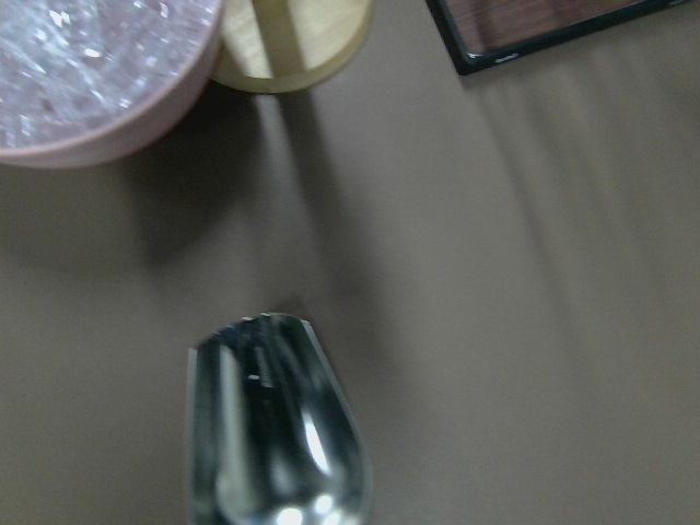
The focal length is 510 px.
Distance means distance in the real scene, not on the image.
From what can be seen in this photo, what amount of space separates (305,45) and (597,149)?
22.1cm

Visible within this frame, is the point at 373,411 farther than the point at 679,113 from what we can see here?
No

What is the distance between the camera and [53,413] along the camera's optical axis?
1.017 feet

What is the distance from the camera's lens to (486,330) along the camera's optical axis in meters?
0.334

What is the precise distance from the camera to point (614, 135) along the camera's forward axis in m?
0.361

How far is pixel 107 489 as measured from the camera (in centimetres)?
30.6

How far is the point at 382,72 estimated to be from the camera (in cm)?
36.3

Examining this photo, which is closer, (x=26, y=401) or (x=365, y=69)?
(x=26, y=401)

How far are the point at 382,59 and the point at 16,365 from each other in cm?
31.7

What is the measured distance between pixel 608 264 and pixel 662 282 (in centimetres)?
3.9

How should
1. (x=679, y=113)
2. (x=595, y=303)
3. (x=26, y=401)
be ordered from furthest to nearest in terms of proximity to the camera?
1. (x=679, y=113)
2. (x=595, y=303)
3. (x=26, y=401)

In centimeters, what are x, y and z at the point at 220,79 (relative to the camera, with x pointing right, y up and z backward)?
(-9.1, 12.7, -35.3)

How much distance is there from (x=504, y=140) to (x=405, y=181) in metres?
0.078

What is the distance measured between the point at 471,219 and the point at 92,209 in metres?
0.253

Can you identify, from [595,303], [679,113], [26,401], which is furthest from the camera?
[679,113]

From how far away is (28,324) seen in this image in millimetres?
318

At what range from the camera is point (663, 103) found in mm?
368

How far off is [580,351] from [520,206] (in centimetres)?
10.5

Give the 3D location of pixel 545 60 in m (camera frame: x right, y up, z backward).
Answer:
(0.141, 0.146, -0.369)

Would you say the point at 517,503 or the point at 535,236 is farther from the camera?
the point at 535,236

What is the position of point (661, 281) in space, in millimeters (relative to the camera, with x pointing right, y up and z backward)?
(212, -14, -345)

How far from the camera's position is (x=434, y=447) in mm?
320

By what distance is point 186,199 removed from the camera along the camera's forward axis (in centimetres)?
33.9
